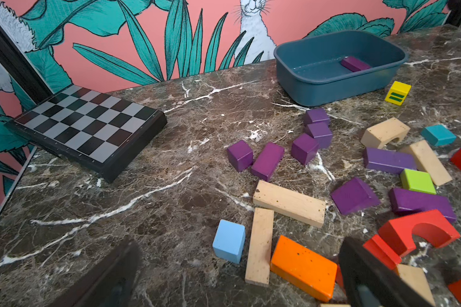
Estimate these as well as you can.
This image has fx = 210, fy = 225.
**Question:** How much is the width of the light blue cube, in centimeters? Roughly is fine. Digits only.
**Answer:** 3

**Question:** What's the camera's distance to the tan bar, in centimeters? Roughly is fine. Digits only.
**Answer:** 23

